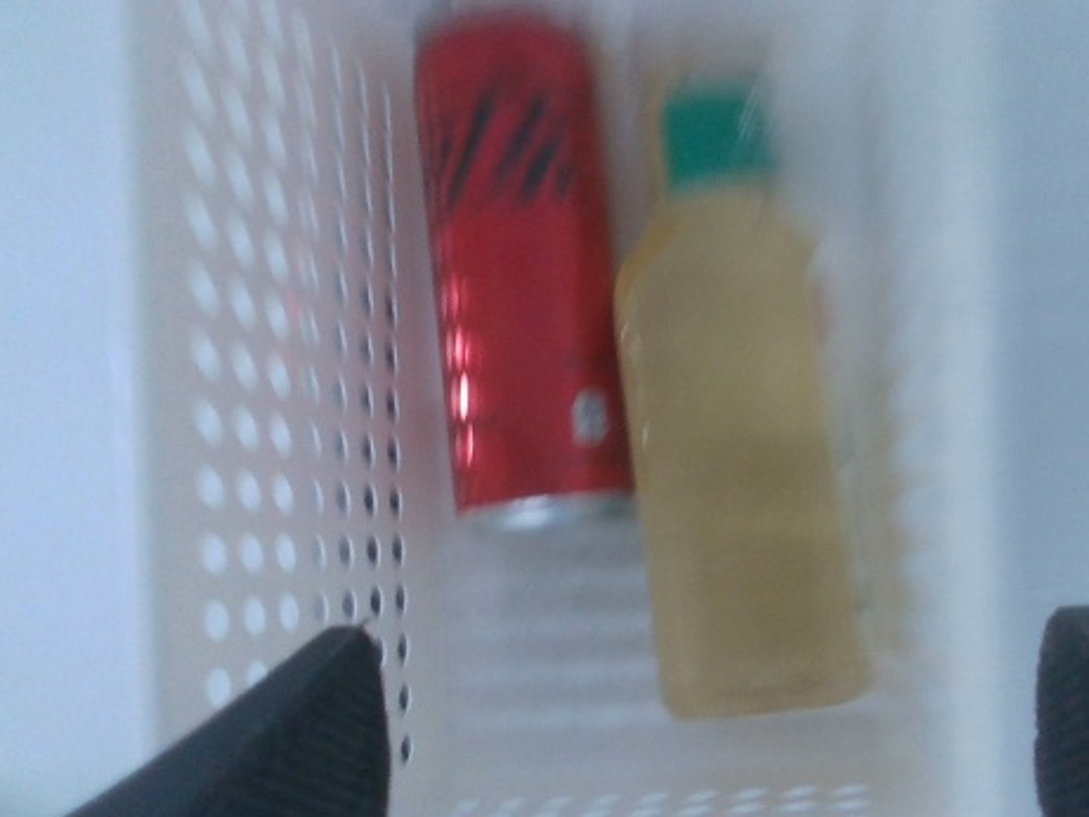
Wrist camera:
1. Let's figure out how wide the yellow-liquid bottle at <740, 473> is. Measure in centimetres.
5.3 centimetres
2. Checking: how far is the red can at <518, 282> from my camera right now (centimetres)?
28.7 centimetres
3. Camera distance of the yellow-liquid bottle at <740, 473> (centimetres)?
27.3 centimetres
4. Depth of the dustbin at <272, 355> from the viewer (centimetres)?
27.9 centimetres
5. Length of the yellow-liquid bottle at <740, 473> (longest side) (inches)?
6.5 inches
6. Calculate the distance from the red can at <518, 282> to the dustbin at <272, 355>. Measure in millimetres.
66 millimetres
